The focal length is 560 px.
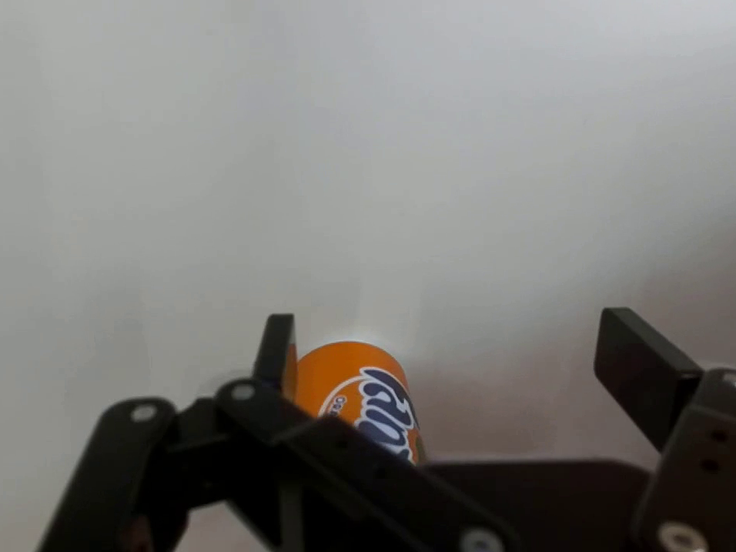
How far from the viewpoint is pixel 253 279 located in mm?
243

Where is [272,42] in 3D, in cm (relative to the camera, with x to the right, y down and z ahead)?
(-3.5, -8.5, 20.2)

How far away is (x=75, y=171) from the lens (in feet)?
0.698

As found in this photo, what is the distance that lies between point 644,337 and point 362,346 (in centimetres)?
13.6

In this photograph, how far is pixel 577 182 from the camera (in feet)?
0.788

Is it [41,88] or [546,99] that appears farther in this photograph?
[546,99]

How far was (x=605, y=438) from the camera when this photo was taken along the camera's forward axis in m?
0.307

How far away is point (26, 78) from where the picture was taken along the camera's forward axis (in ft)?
0.643

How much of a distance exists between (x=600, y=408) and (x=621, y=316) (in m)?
0.163

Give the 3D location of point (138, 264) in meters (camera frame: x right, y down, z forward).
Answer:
(-0.097, -0.005, 0.234)

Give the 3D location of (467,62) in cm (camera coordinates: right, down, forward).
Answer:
(3.7, -8.1, 21.3)

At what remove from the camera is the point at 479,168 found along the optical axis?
233 millimetres

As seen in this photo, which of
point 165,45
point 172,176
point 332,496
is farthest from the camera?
point 172,176

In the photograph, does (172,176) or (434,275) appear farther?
(434,275)

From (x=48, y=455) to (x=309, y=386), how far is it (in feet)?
0.479

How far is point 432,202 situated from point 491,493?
16.3cm

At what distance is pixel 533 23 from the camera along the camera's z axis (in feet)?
0.690

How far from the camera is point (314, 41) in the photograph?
203 mm

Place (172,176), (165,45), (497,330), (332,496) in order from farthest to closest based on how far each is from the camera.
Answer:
(497,330) > (172,176) > (165,45) > (332,496)

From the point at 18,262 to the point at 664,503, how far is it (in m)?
0.240

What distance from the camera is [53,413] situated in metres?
0.263

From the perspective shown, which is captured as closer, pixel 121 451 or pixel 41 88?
pixel 121 451

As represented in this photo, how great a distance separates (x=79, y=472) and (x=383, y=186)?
16.6 cm
